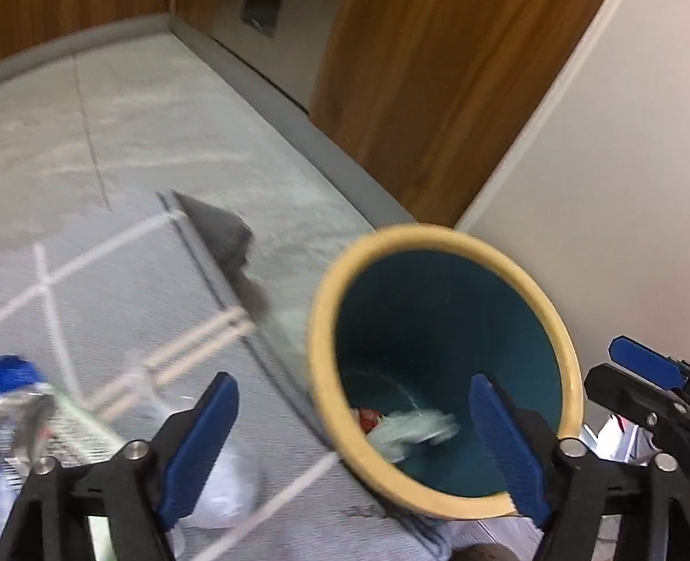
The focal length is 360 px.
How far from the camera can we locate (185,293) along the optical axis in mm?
255

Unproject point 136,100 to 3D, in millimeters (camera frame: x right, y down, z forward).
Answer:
(-581, -501, 764)

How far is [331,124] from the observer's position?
25.61 inches

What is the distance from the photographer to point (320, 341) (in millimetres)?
229

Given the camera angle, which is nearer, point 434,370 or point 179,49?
point 434,370

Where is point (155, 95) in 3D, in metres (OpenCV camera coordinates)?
(-0.540, -0.526, 0.799)

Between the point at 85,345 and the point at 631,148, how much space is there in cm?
46.9

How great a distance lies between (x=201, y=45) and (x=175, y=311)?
45.00 inches

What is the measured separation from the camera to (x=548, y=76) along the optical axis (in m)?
0.326

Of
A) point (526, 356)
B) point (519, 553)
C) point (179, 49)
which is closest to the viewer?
point (526, 356)

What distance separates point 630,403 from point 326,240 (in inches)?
22.59

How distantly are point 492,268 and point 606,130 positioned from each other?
18.1cm

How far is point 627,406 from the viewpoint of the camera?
4.33 inches

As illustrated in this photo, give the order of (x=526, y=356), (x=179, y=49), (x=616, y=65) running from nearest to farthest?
(x=616, y=65) < (x=526, y=356) < (x=179, y=49)

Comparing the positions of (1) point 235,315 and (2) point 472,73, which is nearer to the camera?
(1) point 235,315

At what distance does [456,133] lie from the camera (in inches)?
18.19

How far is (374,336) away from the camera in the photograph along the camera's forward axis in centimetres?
42.7

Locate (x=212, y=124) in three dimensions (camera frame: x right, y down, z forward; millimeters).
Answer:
(-329, -386, 769)

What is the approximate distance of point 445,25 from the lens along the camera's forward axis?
0.388 metres

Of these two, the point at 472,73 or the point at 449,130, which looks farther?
the point at 449,130

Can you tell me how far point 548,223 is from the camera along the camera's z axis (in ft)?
1.027

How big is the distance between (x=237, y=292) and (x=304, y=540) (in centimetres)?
40.9

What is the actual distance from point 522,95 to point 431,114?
0.150 meters
